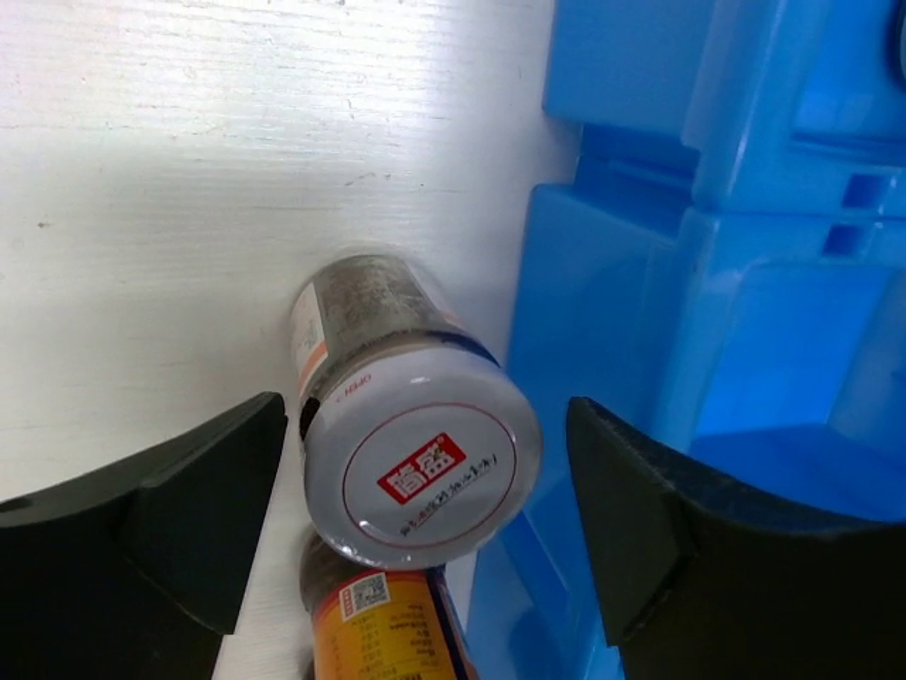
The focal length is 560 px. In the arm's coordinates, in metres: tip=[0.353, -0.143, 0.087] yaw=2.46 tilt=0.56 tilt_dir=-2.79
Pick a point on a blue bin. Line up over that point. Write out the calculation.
Blue bin: at (753, 105)
Going straight down, the gripper lands at: (422, 407)
Error right in the image ≈ 0.052 m
Error up in the image ≈ 0.076 m
Image right, in the arm's axes = (cos(yaw), sin(yaw)) = (cos(2.46), sin(2.46)) = (-0.777, 0.630)
Image up, in the arm's axes = (-sin(yaw), cos(yaw)) = (-0.630, -0.777)
Move = error right × image right + error up × image up = 0.052 × (-0.777, 0.630) + 0.076 × (-0.630, -0.777) = (-0.088, -0.026) m
New position = tip + move = (0.353, -0.143) + (-0.088, -0.026) = (0.265, -0.169) m
Length of the move = √((-0.088)² + (-0.026)²) = 0.092 m
Lined up already (within 0.02 m)? 0.092 ≥ 0.02, so no
